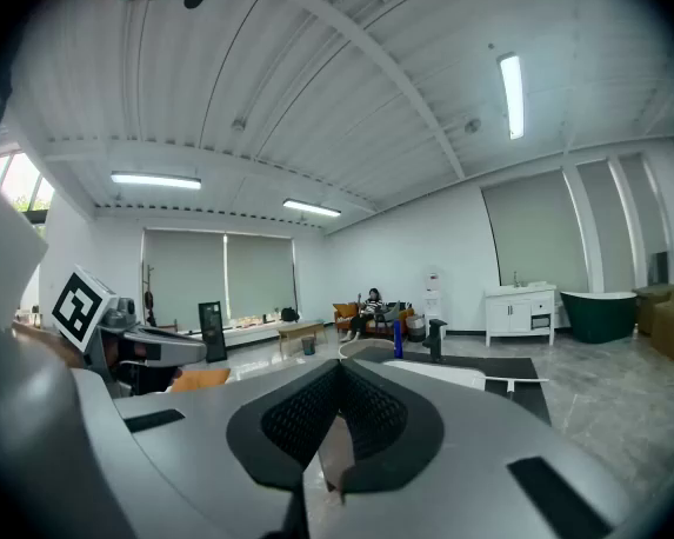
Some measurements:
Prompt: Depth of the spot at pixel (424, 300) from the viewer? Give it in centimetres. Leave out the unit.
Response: 283.5

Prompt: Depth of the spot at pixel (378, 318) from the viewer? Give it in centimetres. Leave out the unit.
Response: 264.4

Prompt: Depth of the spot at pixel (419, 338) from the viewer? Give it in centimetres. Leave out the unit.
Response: 270.5

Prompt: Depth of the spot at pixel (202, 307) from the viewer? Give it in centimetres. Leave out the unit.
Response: 238.9

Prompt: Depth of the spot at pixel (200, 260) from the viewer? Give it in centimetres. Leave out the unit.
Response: 308.7

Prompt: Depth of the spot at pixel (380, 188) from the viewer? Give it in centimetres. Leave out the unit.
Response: 306.8

